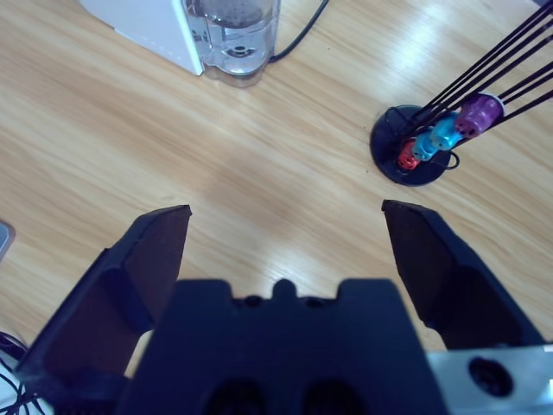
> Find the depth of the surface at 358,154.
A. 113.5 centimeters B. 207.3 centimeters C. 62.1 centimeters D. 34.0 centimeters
D
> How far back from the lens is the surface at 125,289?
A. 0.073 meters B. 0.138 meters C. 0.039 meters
A
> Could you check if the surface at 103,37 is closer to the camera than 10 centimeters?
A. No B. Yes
A
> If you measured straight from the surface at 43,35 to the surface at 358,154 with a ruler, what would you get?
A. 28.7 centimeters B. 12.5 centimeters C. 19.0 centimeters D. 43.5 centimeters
D
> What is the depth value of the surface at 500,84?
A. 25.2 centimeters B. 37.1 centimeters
B
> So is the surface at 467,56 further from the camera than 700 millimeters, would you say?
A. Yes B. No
B
